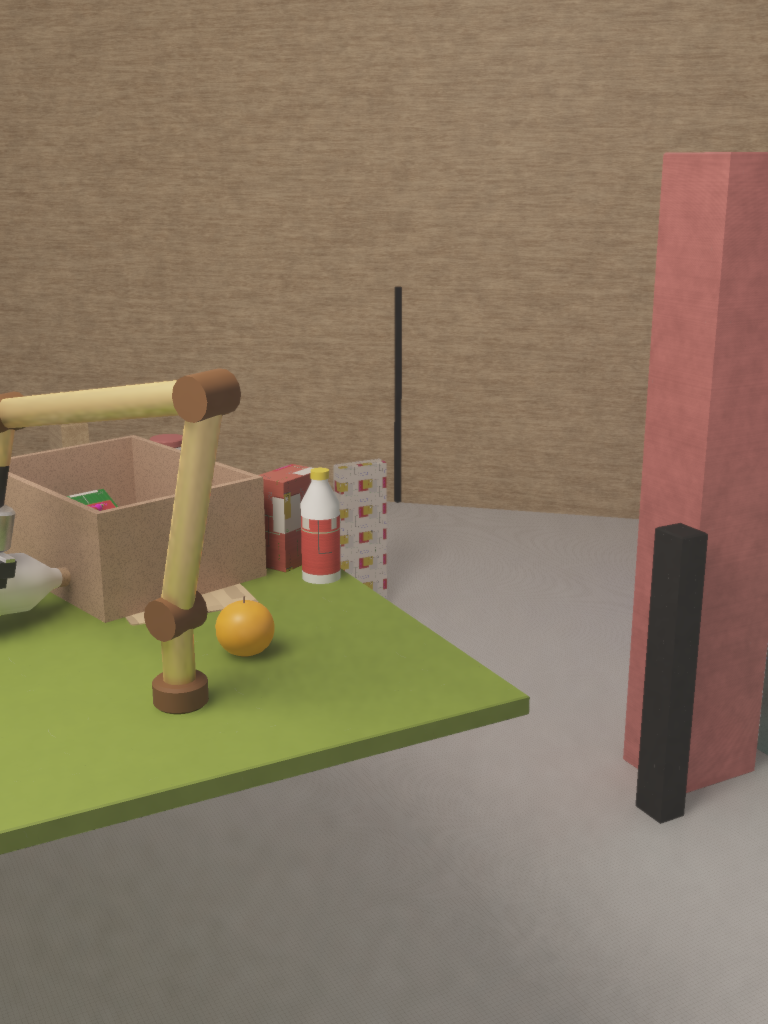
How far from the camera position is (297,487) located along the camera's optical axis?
6.328ft

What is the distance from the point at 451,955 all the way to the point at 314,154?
141.93 inches

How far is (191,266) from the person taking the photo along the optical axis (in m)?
5.227

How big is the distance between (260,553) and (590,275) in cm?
327.2

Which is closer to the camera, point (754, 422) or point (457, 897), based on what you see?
point (457, 897)

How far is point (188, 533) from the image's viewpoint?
137.5cm

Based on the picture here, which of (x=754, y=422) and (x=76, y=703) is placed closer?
(x=76, y=703)

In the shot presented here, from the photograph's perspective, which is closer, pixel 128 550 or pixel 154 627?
pixel 154 627

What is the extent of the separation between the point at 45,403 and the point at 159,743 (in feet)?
1.534

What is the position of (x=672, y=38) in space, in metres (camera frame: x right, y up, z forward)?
(1.118, 1.835, 4.483)

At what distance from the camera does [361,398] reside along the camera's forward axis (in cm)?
521.1

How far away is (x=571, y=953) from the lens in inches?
90.91

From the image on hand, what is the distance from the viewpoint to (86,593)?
5.760ft

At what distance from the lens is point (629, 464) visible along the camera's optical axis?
5.001 metres

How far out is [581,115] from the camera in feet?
15.234

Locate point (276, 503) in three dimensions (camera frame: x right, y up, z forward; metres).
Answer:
(-0.178, 0.014, 1.915)

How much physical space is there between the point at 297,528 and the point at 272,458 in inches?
137.21

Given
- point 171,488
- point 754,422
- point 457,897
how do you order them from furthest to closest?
point 754,422
point 457,897
point 171,488

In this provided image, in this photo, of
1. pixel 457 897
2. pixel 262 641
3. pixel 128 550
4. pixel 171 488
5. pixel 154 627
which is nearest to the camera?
pixel 154 627

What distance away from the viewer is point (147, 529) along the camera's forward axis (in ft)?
5.720

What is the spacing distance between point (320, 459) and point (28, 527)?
3.502 meters

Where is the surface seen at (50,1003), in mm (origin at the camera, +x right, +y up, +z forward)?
(-627, -924, 2175)

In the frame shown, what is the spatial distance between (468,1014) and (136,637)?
1.022 m
